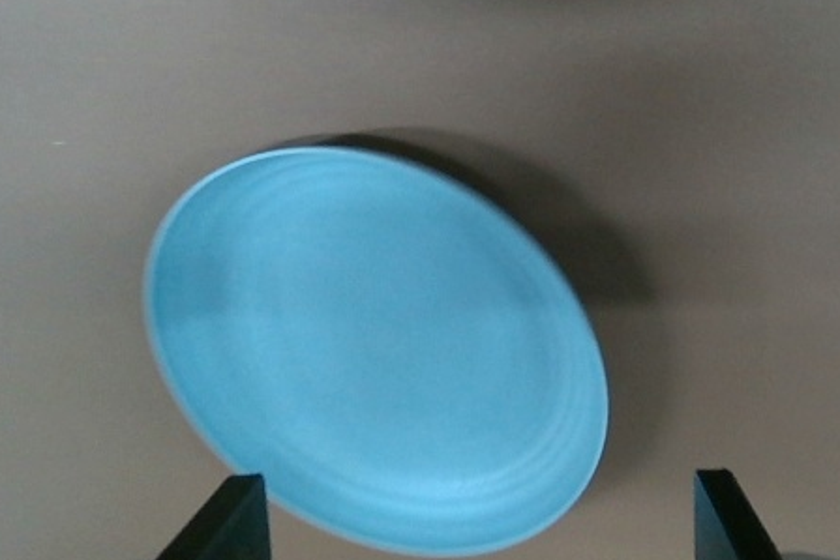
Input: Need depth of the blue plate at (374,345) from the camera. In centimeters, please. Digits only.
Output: 31.8
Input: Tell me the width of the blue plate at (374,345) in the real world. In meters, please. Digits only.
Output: 0.204
